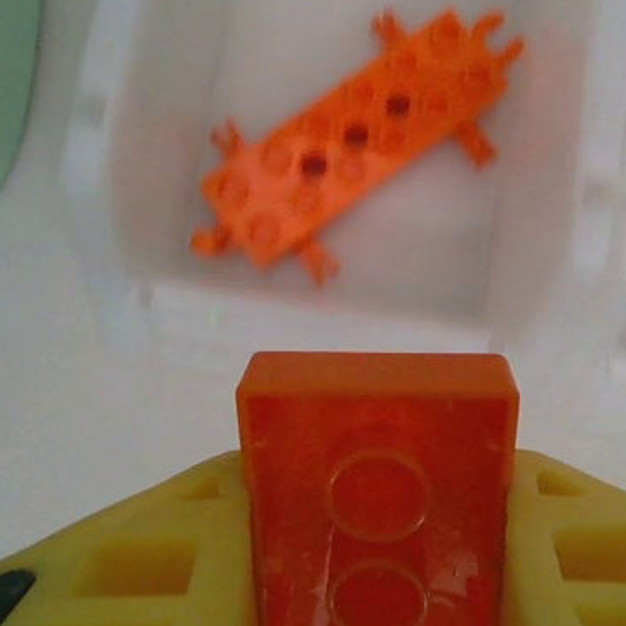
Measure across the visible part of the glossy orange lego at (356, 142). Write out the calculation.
Real size: about 10.9 cm
Opposite edges: (201, 255), (489, 47)
Size in the image = sqrt((489 - 201)^2 + (255 - 47)^2) = 355 px
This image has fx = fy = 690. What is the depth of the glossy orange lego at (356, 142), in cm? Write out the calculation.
Depth = focal length * real size / size in the image = 690 * 10.9 / 355 = 21.2 cm
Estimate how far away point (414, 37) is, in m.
0.21
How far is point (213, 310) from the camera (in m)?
0.18
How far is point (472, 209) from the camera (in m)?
0.23
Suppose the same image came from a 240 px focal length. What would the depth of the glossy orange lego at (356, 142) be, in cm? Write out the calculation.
Depth = focal length * real size / size in the image = 240 * 10.9 / 355 = 7.4 cm
